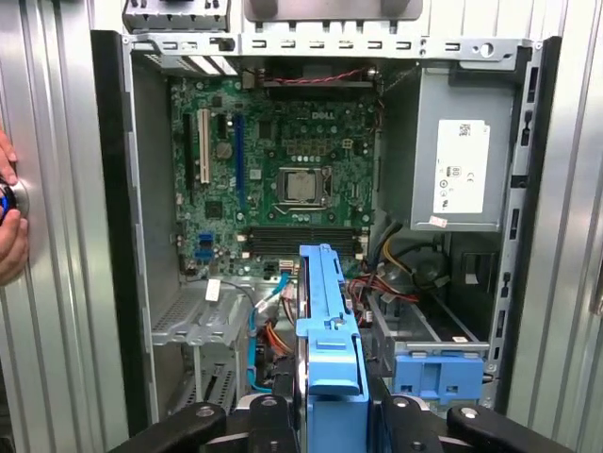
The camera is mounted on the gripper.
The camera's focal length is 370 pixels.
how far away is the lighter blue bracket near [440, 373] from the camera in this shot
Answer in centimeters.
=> 34 centimeters.
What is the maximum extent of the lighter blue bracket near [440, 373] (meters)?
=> Estimated 0.08 meters.
